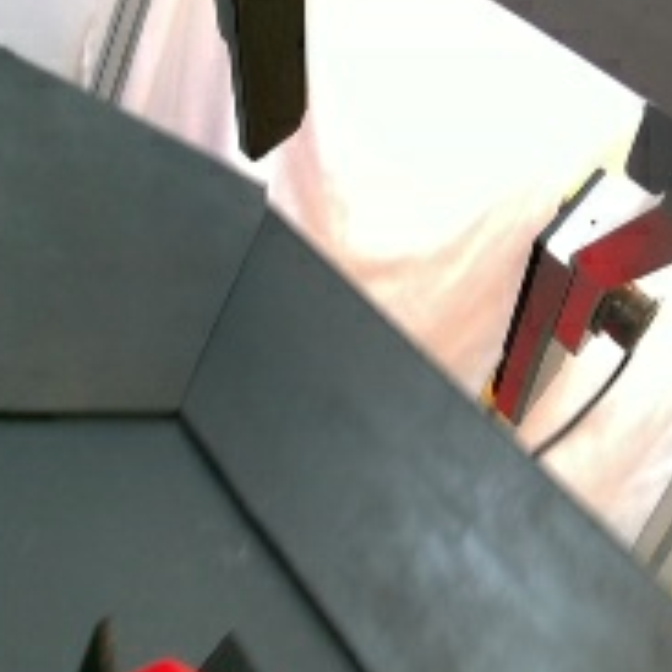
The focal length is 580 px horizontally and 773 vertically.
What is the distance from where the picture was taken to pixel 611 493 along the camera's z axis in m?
0.55

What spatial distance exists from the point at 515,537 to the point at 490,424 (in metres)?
0.08

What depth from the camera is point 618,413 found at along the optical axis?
551mm

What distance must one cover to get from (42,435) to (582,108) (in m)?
0.54

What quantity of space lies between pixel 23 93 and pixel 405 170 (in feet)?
1.29

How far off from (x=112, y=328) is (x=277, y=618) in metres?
0.23

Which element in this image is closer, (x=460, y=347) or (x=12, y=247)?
(x=12, y=247)

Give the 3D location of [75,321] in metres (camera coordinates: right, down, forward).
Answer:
(-0.206, -0.009, 0.457)

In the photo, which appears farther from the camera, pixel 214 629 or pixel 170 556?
pixel 170 556

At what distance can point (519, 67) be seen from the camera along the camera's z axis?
623 mm

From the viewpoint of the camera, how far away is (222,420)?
52.6 cm

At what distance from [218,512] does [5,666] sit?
0.663 ft

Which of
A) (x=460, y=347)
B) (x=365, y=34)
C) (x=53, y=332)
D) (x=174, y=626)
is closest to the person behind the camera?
(x=174, y=626)

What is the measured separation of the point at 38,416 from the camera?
43.1 cm

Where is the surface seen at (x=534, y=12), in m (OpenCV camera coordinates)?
(0.027, -0.033, 0.079)

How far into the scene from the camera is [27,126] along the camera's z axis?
442 millimetres

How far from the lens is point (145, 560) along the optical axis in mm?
386

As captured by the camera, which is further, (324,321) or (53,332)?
(324,321)

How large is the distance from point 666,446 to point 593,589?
0.16 m

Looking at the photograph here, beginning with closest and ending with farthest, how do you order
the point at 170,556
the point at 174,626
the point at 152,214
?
the point at 174,626, the point at 170,556, the point at 152,214

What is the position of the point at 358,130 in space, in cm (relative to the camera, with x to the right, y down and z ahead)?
(2.7, -18.9, 71.1)

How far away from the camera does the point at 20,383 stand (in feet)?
1.36

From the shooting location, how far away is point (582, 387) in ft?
1.89
